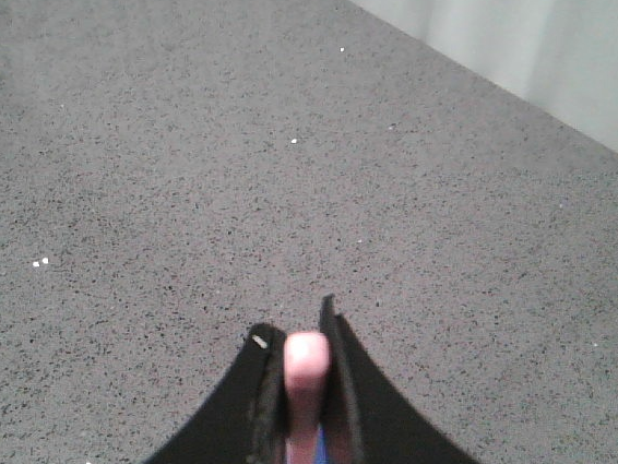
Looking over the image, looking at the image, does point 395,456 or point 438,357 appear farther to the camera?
point 438,357

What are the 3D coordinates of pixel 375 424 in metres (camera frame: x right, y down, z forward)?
(0.009, 0.026, 0.076)

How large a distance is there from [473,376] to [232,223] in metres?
0.211

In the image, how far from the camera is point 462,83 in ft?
1.887

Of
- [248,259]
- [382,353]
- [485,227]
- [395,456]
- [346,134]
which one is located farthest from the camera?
[346,134]

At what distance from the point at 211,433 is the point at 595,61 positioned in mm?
519

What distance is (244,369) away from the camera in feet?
0.301

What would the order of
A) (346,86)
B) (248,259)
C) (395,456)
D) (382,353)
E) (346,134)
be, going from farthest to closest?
(346,86), (346,134), (248,259), (382,353), (395,456)

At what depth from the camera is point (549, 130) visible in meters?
0.532

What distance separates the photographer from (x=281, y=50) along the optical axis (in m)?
0.596

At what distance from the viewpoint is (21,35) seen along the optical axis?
0.588 m

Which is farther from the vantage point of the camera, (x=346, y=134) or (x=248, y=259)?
(x=346, y=134)

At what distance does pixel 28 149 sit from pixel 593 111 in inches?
20.37

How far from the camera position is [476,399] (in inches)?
13.93

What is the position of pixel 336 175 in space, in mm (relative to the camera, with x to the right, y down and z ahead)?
(25, -50, 476)

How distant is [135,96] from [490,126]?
0.352 m

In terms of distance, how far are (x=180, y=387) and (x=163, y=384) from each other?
0.011 metres

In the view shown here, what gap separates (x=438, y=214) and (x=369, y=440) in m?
0.397

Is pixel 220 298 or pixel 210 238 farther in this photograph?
pixel 210 238

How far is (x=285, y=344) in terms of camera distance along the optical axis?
0.100m

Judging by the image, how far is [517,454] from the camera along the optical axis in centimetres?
33.3

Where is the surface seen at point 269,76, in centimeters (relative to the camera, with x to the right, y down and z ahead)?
(-4.2, -16.4, 56.3)

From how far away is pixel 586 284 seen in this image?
1.370 ft
